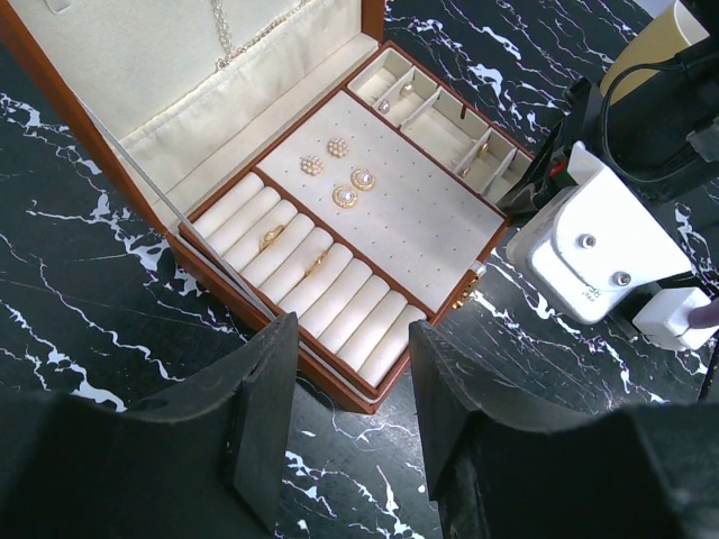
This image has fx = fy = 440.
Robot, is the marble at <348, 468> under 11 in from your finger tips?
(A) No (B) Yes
(B)
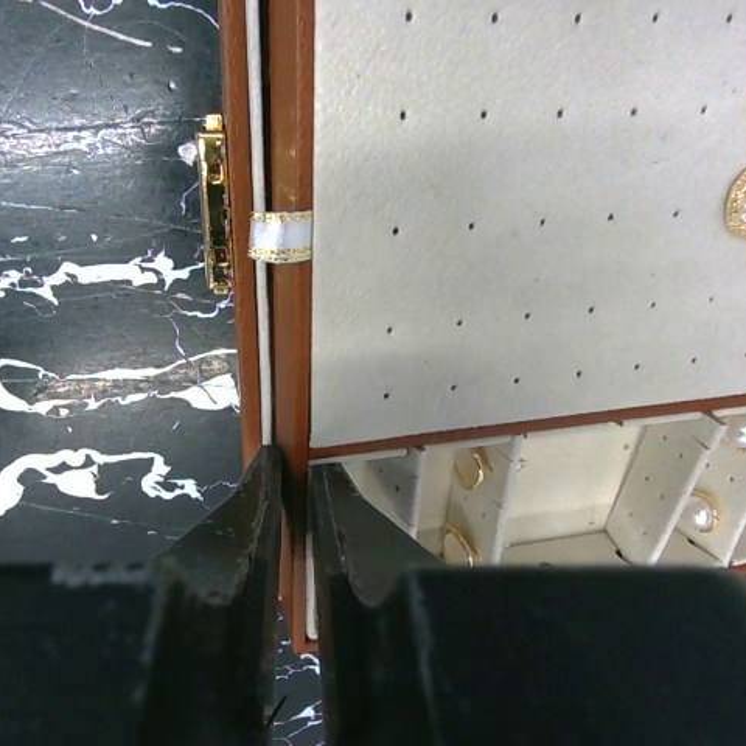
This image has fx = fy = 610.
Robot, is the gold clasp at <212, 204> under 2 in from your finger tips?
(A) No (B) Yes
(A)
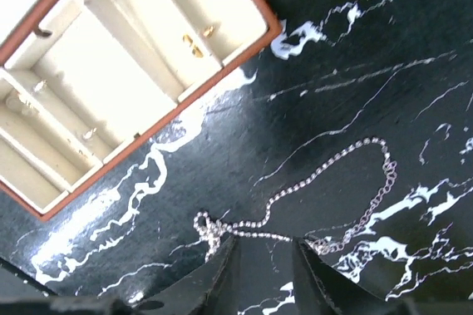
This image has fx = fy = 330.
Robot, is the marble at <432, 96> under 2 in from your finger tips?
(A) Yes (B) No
(B)
